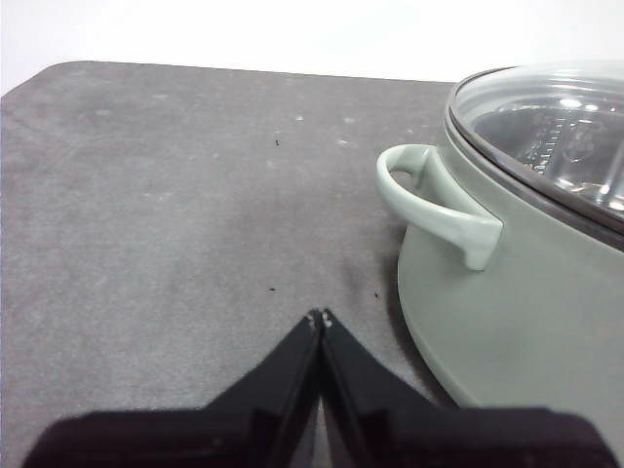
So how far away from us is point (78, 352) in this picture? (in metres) 0.253
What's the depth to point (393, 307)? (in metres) 0.303
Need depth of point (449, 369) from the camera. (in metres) 0.217
